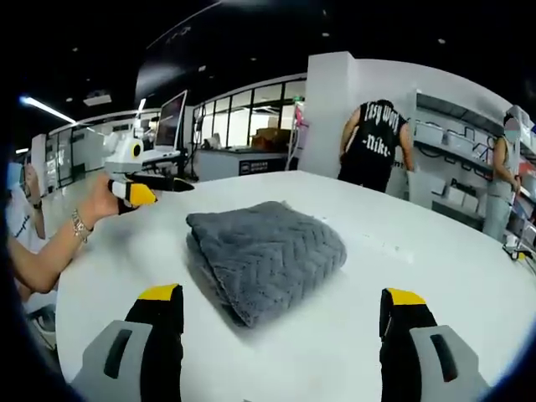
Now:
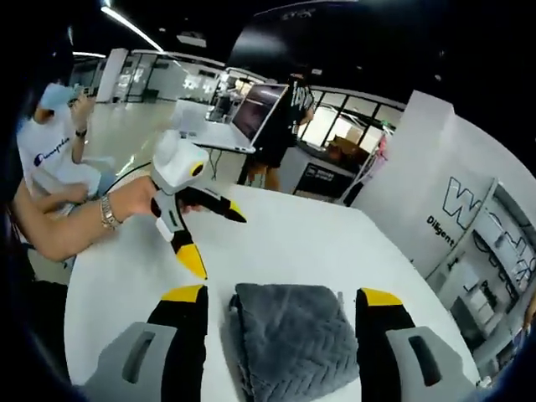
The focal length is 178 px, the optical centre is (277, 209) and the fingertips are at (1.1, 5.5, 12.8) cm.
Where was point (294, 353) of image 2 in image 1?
[252, 241]
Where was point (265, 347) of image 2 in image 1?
[222, 247]
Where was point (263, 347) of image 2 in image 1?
[220, 247]
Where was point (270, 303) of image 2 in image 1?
[220, 220]
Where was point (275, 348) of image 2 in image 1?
[233, 248]
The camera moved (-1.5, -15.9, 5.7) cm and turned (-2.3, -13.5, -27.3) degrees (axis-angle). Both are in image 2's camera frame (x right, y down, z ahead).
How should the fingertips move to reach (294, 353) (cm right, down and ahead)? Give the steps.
In image 1: (252, 241)
Lens distortion: too large to triangulate
Depth ≈ 17.2 cm
Right of the camera ≈ 2.1 cm
Down from the camera ≈ 18.4 cm
From the fingertips = (right, down, depth) - fingertips = (2.1, 18.4, 17.2) - (1.1, 5.5, 12.8) = (1.0, 12.9, 4.4) cm
Would closing now pinch that exact spot? no
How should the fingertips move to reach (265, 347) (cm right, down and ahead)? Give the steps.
In image 1: (222, 247)
Lens distortion: too large to triangulate
Depth ≈ 17.1 cm
Right of the camera ≈ -1.6 cm
Down from the camera ≈ 17.2 cm
From the fingertips = (right, down, depth) - fingertips = (-1.6, 17.2, 17.1) - (1.1, 5.5, 12.8) = (-2.7, 11.7, 4.3) cm
Would closing now pinch that exact spot? no
